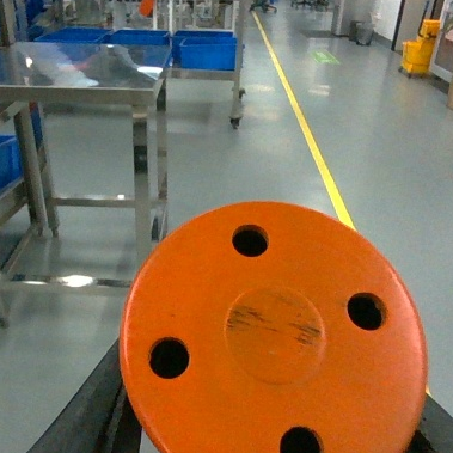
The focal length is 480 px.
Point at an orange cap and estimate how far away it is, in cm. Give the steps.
Location: (273, 334)
Opposite edges: (121, 354), (424, 354)
Span in pixels = 424 - 121 = 303 px
True span ≈ 4.3 cm
Depth = focal length × true span / span in pixels = 480 × 4.3 / 303 = 6.8 cm
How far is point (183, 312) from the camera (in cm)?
6.7
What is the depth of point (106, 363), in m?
0.076
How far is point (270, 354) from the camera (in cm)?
6.6
